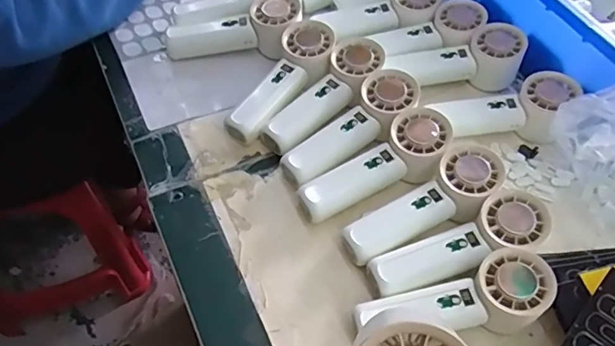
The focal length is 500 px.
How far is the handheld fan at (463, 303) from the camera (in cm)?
40.2
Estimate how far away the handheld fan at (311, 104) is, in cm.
52.2
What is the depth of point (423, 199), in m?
0.424
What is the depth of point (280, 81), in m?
0.506
